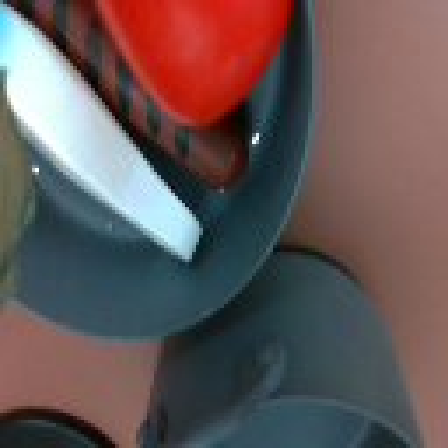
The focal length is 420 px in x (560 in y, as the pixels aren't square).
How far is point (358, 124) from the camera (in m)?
0.16
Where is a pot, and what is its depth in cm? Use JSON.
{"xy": [281, 393], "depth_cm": 13.0}
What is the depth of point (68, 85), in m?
0.13
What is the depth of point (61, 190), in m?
0.17
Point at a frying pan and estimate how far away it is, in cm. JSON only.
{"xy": [264, 229], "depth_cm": 13.8}
